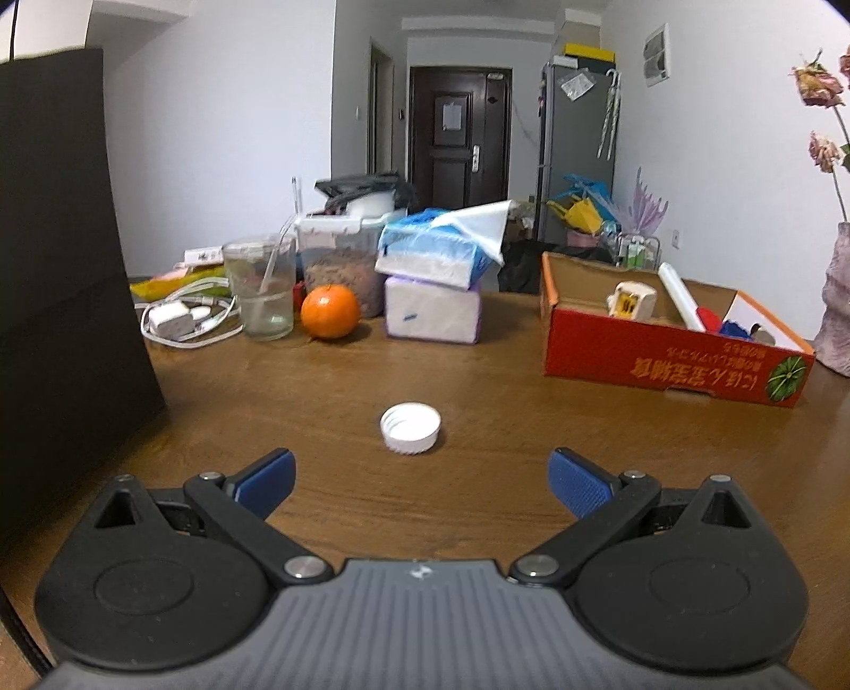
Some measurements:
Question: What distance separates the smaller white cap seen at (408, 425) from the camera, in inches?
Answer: I'd estimate 10.9 in.

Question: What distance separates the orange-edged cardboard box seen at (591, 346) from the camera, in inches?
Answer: I'd estimate 13.5 in.

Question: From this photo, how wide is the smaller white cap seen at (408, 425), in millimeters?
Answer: 41 mm, roughly.

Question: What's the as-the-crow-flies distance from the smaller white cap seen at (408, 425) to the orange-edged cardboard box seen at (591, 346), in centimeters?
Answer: Around 18.6 cm, point to point.

